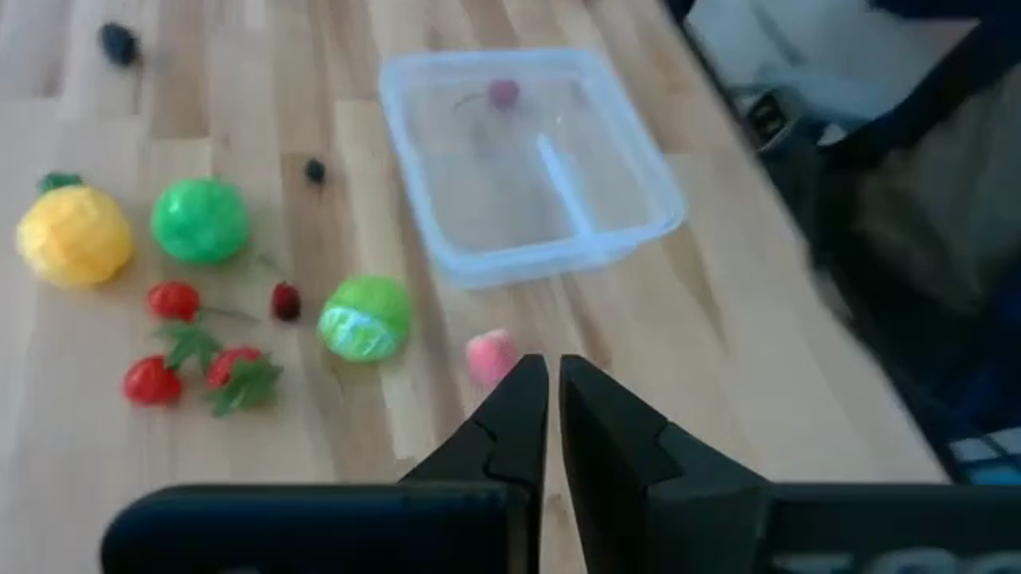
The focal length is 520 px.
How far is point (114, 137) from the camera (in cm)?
34.4
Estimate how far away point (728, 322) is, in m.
0.39
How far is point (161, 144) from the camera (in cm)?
34.9
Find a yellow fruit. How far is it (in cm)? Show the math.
Location: (72, 236)
Edges: (49, 280), (103, 192)
Size in pixels = √((103 − 49)² + (280 − 192)²) = 103 px
Physical size ≈ 5.5 cm
Depth = focal length × physical size ÷ size in pixels = 520 × 5.5 ÷ 103 = 27.8 cm
